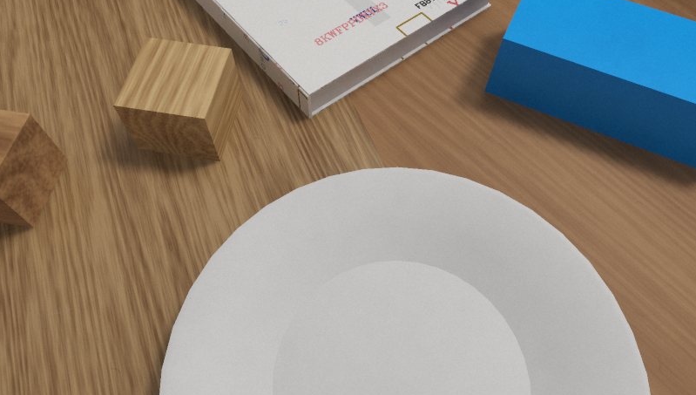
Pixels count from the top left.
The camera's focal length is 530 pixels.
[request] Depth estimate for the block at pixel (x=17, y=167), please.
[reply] 24.3 centimetres
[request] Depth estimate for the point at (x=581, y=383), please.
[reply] 21.5 centimetres
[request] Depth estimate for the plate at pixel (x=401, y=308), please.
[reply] 23.8 centimetres
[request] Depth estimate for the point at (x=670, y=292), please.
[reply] 24.8 centimetres
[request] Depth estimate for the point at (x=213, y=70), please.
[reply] 26.5 centimetres
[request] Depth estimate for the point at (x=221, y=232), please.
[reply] 26.1 centimetres
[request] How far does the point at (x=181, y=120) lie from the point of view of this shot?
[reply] 25.4 centimetres
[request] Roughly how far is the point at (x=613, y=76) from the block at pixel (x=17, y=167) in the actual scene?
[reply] 28.7 centimetres
